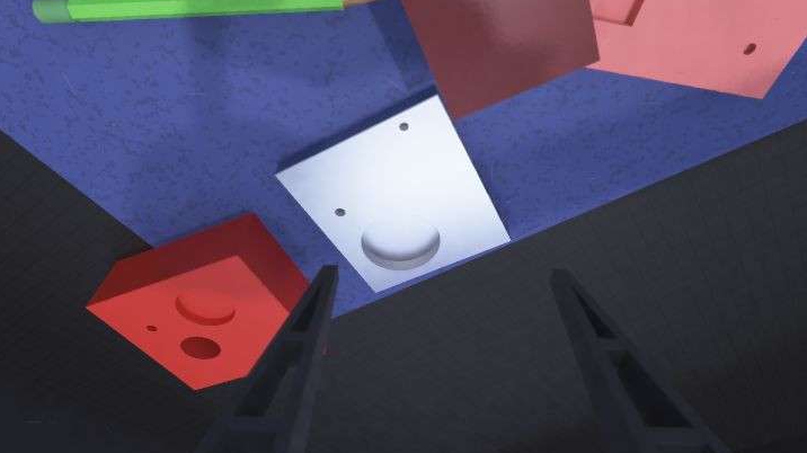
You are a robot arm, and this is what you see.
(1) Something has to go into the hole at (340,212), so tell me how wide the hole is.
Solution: 0.2 inches.
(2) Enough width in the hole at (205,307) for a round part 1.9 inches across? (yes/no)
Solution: No.
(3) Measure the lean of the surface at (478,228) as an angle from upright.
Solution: 90 degrees.
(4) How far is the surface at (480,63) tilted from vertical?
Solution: 90 degrees.
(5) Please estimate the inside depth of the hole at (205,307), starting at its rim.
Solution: 0.2 inches.
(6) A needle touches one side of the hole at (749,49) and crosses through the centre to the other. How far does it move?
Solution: 0.2 inches.
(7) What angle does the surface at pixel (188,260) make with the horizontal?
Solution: 90 degrees.
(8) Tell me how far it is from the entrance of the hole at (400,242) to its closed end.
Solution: 0.3 inches.
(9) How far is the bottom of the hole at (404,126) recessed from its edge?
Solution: 0.2 inches.
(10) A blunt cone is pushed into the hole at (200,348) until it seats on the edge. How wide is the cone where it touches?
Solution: 0.9 inches.
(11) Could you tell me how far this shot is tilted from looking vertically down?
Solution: 41 degrees.
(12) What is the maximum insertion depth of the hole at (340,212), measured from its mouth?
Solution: 0.2 inches.
